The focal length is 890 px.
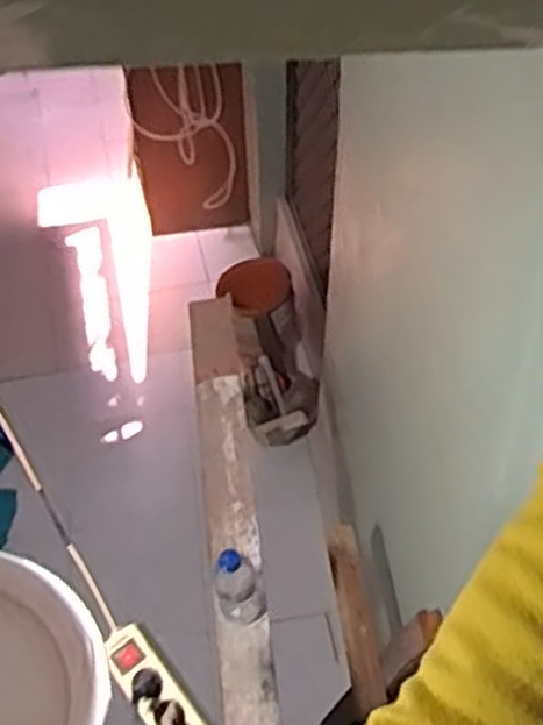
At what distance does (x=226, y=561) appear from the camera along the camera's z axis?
136.2cm

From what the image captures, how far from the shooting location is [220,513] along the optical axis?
1.651m

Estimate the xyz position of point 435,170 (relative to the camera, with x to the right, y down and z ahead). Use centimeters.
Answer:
(49.1, -57.5, 263.5)

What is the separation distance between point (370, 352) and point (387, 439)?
0.282 metres

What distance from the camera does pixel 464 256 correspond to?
2.571 m

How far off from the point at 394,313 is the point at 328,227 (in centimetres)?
39.7

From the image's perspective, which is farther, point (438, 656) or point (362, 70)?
point (362, 70)

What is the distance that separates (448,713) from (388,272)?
2.474 metres

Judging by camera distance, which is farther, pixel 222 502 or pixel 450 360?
pixel 450 360

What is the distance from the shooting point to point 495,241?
2.528 meters

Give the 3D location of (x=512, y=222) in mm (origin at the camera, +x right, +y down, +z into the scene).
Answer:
(685, -398, 2491)

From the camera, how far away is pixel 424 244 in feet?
8.675

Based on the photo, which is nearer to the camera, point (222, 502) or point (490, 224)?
point (222, 502)

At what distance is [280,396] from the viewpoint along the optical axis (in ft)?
9.605

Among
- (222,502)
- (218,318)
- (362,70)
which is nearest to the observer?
(222,502)

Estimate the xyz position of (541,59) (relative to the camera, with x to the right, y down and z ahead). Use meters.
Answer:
(0.752, -0.843, 2.433)

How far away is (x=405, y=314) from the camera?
268.7cm

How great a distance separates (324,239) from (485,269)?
61.6cm

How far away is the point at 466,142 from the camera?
257.1cm

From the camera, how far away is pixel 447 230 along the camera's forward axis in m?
2.614

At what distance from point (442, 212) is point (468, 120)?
0.896 ft

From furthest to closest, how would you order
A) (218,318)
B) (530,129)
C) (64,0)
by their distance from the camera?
1. (530,129)
2. (218,318)
3. (64,0)

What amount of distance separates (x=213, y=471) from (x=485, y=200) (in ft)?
4.297
